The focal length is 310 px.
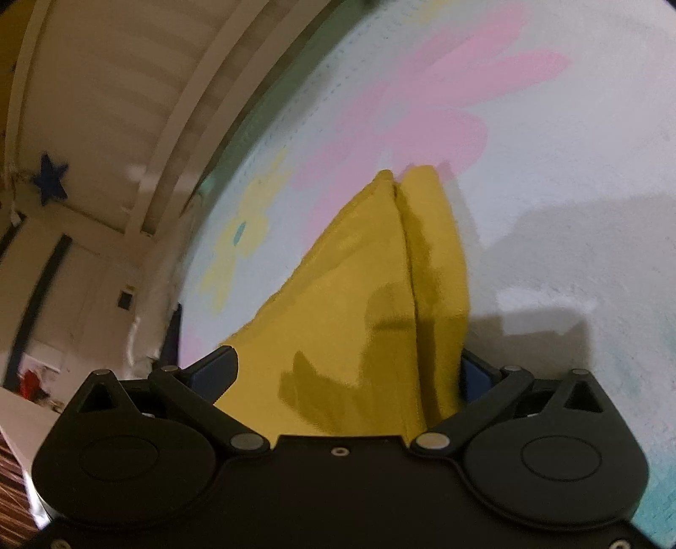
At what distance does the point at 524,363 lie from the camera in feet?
0.36

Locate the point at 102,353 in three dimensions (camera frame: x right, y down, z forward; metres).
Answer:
(-0.885, 0.260, 0.913)

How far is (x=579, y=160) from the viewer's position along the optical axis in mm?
108

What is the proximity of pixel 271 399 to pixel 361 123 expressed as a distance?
0.27m

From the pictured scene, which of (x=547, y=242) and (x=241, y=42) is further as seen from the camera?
(x=241, y=42)

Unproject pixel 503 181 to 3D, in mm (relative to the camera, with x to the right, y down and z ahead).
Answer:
(84, -53, 144)

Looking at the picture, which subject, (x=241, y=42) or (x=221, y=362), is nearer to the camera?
(x=221, y=362)

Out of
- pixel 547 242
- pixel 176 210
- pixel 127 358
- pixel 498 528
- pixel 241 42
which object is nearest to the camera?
pixel 498 528

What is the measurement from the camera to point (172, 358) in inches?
24.47

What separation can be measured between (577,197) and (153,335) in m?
0.99

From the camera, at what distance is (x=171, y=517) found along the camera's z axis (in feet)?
0.11

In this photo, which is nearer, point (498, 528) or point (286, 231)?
point (498, 528)

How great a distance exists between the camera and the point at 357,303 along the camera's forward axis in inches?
6.89

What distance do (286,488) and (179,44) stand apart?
1120 mm

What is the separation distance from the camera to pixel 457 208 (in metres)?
0.17

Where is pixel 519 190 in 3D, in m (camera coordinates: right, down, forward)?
(0.088, -0.046, 0.134)

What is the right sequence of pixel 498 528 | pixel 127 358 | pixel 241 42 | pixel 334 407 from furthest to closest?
pixel 127 358, pixel 241 42, pixel 334 407, pixel 498 528

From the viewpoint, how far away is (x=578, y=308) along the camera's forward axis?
0.10 metres

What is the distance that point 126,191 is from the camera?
105.5 centimetres

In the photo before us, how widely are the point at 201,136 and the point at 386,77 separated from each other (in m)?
0.88

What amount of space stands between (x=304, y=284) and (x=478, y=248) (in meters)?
0.13

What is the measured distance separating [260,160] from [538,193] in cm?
57.6

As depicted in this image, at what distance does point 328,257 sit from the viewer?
217mm
